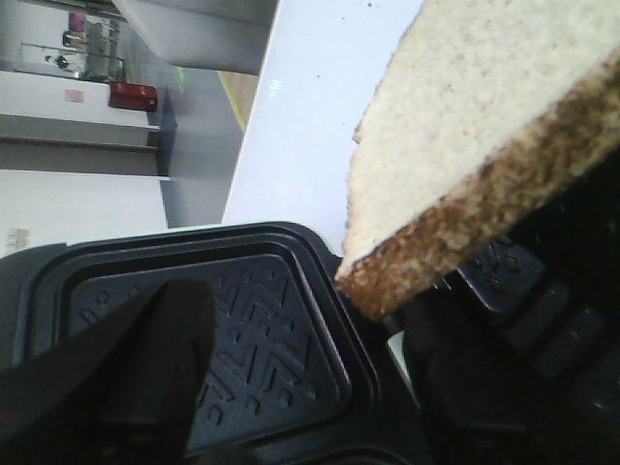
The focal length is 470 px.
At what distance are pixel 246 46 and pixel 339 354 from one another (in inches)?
43.95

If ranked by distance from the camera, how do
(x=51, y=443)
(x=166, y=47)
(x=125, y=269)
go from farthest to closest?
(x=166, y=47) > (x=125, y=269) > (x=51, y=443)

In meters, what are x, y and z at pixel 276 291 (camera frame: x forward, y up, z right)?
(0.219, -0.037, -0.016)

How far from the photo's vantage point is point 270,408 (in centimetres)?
17.9

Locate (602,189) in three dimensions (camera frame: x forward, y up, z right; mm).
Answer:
(146, 7, 89)

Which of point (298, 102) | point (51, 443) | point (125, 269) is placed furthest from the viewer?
point (298, 102)

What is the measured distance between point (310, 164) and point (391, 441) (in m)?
0.304

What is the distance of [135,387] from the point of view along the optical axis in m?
0.080

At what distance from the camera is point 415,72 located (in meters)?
0.133

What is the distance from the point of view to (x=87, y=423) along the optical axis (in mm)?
73

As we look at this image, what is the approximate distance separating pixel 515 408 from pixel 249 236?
17.9 centimetres

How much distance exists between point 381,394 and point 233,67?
3.647 ft

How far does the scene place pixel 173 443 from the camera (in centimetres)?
8.4

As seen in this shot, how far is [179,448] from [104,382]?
0.022 m

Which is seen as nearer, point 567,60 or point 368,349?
point 567,60

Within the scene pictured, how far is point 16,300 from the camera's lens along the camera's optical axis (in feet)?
0.656

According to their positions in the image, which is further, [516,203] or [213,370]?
[213,370]

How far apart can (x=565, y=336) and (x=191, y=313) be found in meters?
0.122

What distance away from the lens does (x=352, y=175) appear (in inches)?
5.70

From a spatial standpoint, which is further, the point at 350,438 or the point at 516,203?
the point at 350,438

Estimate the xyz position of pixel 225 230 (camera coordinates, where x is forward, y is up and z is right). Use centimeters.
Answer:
(24.1, -1.0, -4.3)

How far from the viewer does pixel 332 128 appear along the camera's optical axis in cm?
41.0

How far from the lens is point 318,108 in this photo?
43.6cm
